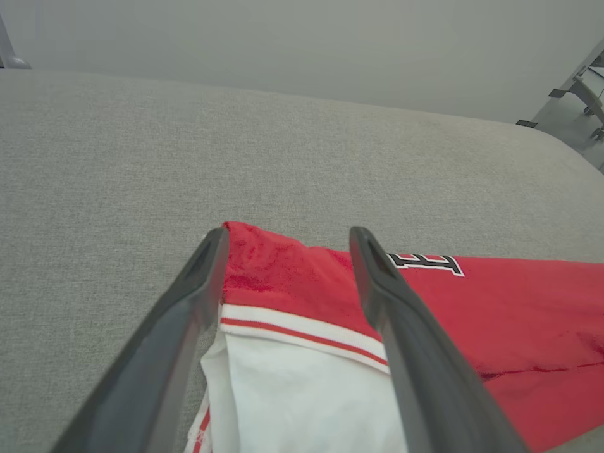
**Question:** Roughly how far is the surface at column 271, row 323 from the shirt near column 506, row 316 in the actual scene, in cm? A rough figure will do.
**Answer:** The straight-line distance between the surface at column 271, row 323 and the shirt near column 506, row 316 is 21 cm.

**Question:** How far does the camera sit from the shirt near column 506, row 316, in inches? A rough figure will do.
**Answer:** The distance from the camera to the shirt near column 506, row 316 is 11 in.

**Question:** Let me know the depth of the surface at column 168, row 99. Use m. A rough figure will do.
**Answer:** The surface at column 168, row 99 is at a depth of 0.35 m.

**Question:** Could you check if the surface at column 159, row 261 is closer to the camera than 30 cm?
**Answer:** yes

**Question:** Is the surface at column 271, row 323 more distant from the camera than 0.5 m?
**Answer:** no

